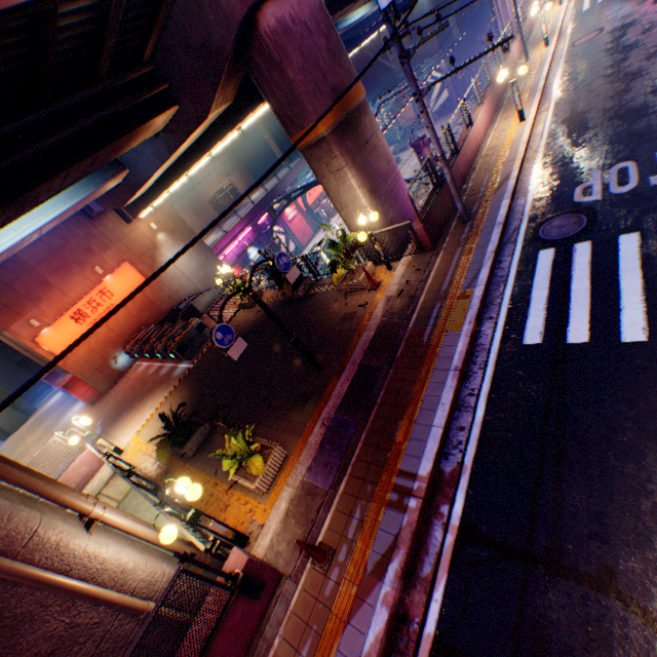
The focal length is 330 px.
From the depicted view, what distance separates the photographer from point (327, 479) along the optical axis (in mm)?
6902

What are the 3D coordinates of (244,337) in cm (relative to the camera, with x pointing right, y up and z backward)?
(-364, -38, -1429)

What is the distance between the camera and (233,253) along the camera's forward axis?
31500 mm

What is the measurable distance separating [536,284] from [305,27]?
9.50m

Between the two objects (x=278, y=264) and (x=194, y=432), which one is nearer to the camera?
(x=278, y=264)

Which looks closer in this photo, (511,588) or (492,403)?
(511,588)

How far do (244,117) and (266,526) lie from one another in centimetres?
1272

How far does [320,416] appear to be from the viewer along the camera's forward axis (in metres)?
8.12

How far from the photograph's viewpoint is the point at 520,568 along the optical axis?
4.52m

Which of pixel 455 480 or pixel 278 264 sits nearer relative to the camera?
pixel 455 480

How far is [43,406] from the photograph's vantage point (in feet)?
91.3

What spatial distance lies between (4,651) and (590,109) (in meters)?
20.4

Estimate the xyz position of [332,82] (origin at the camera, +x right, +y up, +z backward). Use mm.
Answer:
(110, 7525, -10055)

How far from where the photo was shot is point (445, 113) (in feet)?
145

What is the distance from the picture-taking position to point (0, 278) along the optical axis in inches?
667

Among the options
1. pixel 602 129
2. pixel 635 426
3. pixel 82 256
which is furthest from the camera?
pixel 82 256

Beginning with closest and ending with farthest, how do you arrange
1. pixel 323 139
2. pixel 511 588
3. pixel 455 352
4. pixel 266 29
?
1. pixel 511 588
2. pixel 455 352
3. pixel 266 29
4. pixel 323 139

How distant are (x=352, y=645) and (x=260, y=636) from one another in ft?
5.80

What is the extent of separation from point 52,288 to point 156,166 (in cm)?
1064

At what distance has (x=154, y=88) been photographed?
9.97 meters

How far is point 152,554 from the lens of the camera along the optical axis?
6.38 m

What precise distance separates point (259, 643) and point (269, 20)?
13.5 m

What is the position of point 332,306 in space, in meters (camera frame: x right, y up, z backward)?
(0.13, 0.80, -11.84)
